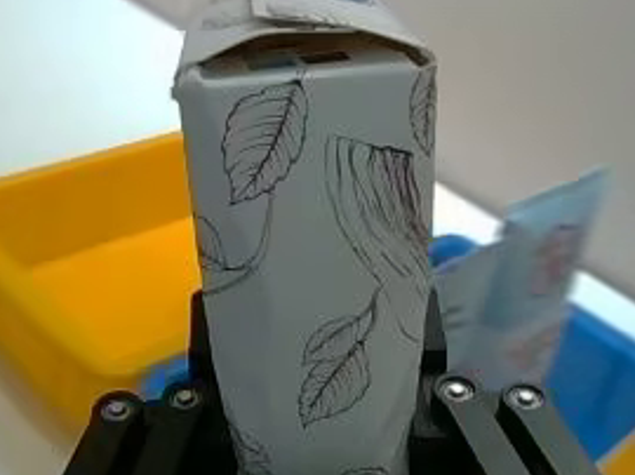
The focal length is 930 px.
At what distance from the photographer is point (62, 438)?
0.494 m

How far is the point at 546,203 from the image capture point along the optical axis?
39.9 cm

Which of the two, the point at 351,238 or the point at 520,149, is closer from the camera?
the point at 351,238

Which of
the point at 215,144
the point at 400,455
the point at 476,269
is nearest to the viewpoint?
the point at 215,144

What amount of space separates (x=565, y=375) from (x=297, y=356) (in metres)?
0.439

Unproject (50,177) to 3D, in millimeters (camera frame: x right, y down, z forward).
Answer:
(-170, -38, 583)

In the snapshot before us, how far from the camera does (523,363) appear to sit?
1.447 feet

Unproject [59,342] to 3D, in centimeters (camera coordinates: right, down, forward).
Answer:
(-12.9, 5.2, 45.9)

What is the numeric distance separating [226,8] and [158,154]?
0.509 meters

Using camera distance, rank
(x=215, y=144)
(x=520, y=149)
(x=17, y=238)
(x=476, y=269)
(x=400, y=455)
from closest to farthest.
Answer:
1. (x=215, y=144)
2. (x=400, y=455)
3. (x=476, y=269)
4. (x=17, y=238)
5. (x=520, y=149)

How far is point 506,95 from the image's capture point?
0.699 metres

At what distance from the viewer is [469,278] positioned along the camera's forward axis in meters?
0.375

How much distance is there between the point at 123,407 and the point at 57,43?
817 mm

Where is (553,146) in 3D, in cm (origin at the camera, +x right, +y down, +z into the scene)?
(17.3, -6.7, 68.6)

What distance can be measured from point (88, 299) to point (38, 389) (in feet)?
0.288

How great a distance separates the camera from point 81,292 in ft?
1.937

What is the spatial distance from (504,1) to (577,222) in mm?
301

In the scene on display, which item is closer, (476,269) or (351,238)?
(351,238)

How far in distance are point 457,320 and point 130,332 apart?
25.2 centimetres

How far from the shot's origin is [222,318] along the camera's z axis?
0.131 meters

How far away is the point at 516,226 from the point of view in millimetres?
394

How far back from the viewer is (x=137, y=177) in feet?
2.037
